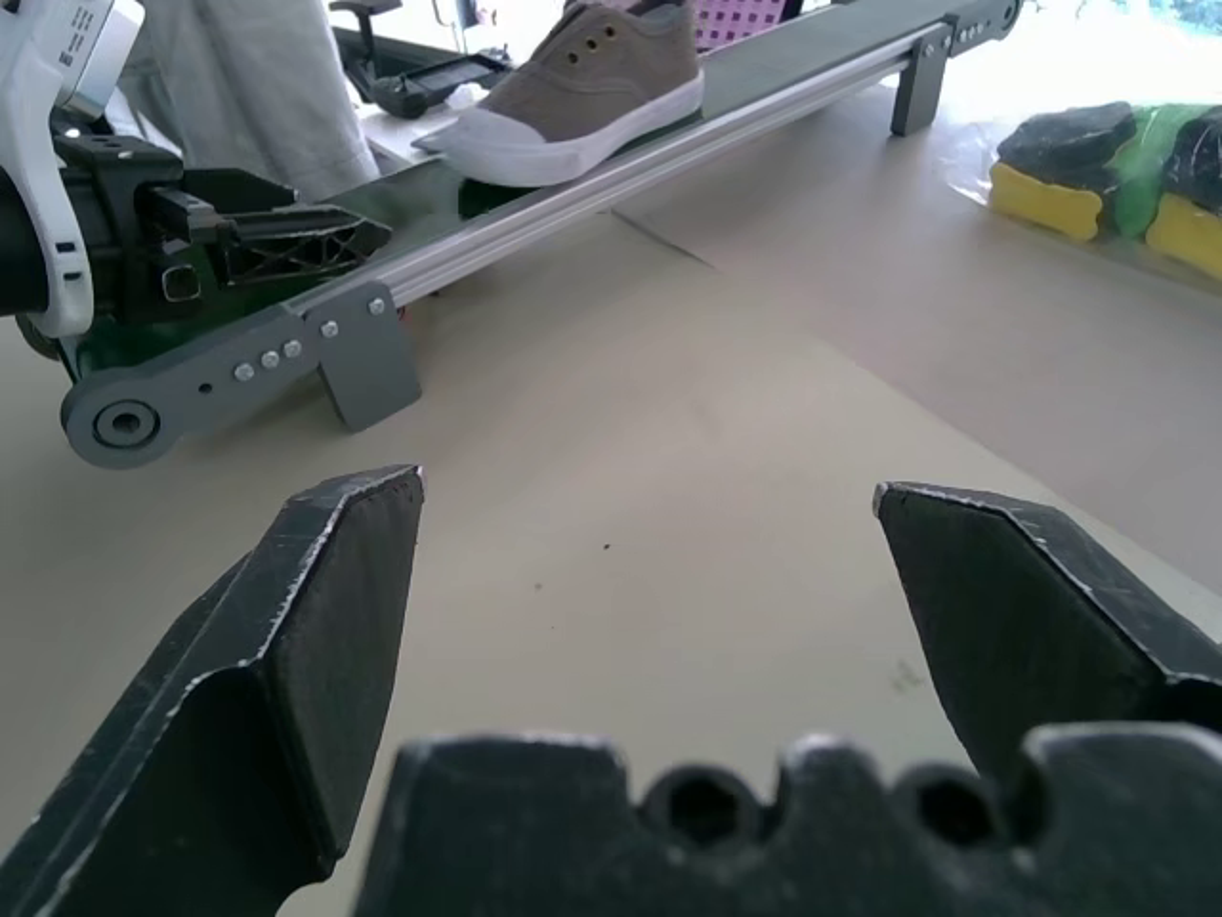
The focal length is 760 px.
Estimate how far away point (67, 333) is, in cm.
25.0
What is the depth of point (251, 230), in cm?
27.5
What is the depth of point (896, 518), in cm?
10.0
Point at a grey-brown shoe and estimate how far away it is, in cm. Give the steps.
Location: (613, 75)
Edge pixels: (542, 45), (604, 157)
Span in pixels = √((604 − 542)² + (157 − 45)²) = 128 px
Physical span ≈ 6.1 cm
Distance = focal length × physical span ÷ span in pixels = 760 × 6.1 ÷ 128 = 36.2 cm
